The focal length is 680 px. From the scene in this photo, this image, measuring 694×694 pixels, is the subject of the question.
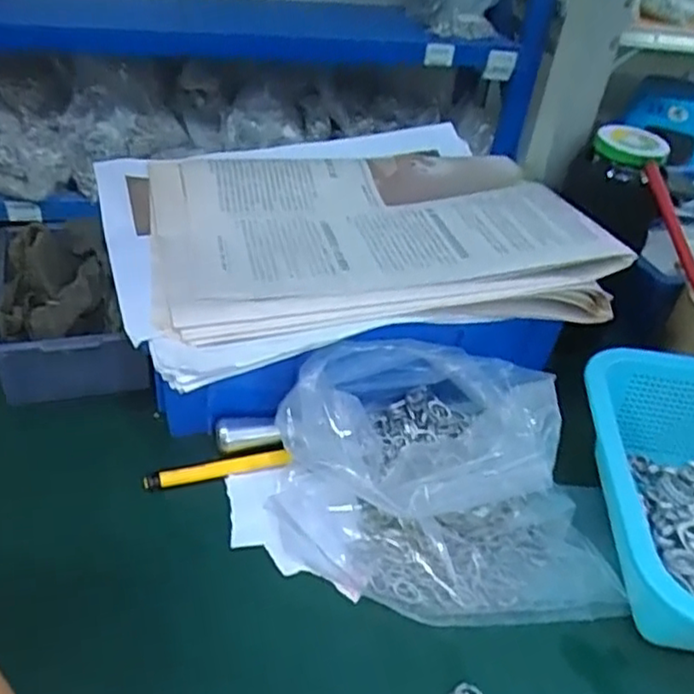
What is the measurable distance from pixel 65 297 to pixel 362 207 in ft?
0.69

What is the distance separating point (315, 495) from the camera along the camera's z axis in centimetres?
38.9

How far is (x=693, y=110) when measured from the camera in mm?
1709

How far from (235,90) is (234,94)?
1.1 cm

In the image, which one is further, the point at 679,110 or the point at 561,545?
the point at 679,110

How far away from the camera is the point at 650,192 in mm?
459

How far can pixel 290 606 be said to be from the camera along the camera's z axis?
14.21 inches

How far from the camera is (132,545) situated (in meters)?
0.37

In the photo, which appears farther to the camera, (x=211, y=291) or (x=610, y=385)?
(x=610, y=385)

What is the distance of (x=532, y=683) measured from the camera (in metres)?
0.34

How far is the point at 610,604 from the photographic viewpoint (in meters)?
0.37

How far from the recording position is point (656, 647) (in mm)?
358

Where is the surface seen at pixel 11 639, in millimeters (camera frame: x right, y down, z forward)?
(-165, 144, 334)

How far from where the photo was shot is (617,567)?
388 mm

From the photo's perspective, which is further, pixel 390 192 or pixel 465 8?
pixel 465 8

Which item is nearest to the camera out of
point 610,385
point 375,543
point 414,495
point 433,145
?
point 414,495

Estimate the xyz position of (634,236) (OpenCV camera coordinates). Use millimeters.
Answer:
(207, -80, 489)

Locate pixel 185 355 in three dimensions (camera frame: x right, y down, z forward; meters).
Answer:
(-0.084, 0.005, 0.354)

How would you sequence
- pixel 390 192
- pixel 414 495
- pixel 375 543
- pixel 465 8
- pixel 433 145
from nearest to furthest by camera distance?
pixel 414 495 < pixel 375 543 < pixel 390 192 < pixel 433 145 < pixel 465 8

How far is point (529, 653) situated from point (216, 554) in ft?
0.57

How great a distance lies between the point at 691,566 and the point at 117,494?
33.4 centimetres

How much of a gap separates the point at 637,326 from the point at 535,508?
216 millimetres

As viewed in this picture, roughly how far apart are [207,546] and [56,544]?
8.2 cm
